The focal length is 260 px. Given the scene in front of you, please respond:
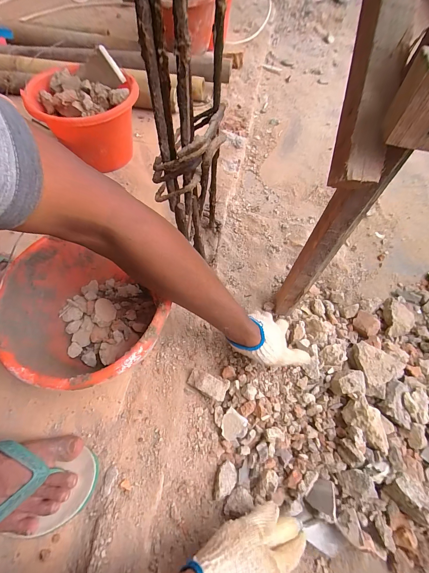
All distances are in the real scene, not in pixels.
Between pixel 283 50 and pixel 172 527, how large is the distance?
1.583m

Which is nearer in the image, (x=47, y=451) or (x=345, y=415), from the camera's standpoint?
(x=47, y=451)

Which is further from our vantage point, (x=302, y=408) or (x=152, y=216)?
(x=302, y=408)

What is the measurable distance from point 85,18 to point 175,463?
151.9 centimetres

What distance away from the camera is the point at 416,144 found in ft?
0.755

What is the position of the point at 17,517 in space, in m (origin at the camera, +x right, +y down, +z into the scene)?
(-0.264, 0.309, 0.353)

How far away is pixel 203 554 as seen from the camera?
0.299 m

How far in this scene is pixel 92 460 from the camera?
0.399 metres

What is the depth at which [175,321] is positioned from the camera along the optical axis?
505 millimetres

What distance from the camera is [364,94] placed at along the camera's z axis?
25.5 cm

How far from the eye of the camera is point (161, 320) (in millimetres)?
349

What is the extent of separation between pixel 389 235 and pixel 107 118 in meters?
0.741

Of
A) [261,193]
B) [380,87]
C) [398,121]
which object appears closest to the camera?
[398,121]

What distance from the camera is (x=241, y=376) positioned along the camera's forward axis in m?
0.466

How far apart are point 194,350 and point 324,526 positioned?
34.1cm

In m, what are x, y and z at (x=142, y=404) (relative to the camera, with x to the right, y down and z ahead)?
(-0.121, 0.198, 0.443)

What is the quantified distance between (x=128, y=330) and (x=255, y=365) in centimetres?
23.8

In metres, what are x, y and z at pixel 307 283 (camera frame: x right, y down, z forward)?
(0.168, -0.005, 0.478)

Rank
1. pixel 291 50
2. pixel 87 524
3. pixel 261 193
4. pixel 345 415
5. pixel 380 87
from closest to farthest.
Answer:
pixel 380 87
pixel 87 524
pixel 345 415
pixel 261 193
pixel 291 50

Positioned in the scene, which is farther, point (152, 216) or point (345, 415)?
point (345, 415)

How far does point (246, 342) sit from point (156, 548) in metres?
0.310

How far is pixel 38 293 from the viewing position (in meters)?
0.420

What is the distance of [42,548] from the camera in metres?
0.359
